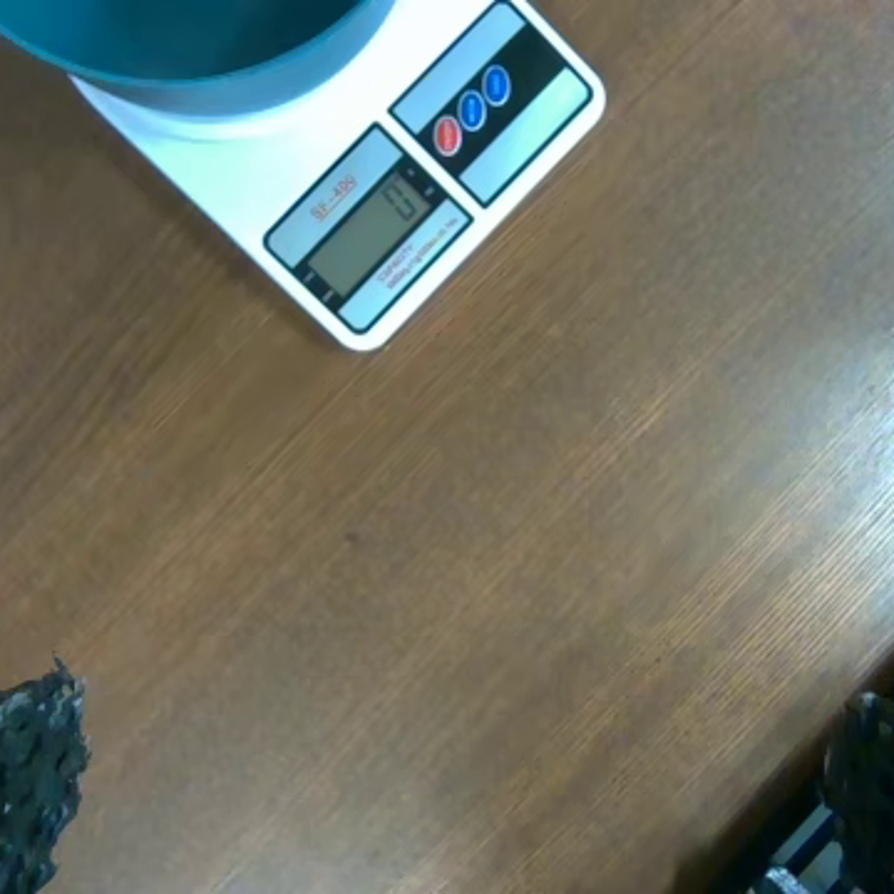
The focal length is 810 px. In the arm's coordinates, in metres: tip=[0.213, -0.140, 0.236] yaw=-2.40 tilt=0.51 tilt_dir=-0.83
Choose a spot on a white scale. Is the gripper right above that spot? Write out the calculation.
White scale: at (361, 185)
Where the gripper would land: (467, 558)
Error right in the picture ≈ -0.046 m
Error up in the picture ≈ 0.152 m
Picture right, in the arm's axes = (cos(yaw), sin(yaw)) = (cos(-2.40), sin(-2.40)) = (-0.737, -0.675)
Picture up, in the arm's axes = (-sin(yaw), cos(yaw)) = (0.675, -0.737)
Move = error right * picture right + error up * picture up = -0.046 * (-0.737, -0.675) + 0.152 * (0.675, -0.737) = (0.137, -0.081) m
New position = tip + move = (0.213, -0.140) + (0.137, -0.081) = (0.350, -0.221) m
Length of the move = sqrt(0.137^2 + (-0.081)^2) = 0.159 m
Lined up (within 0.02 m)? 0.159 >= 0.02, so no
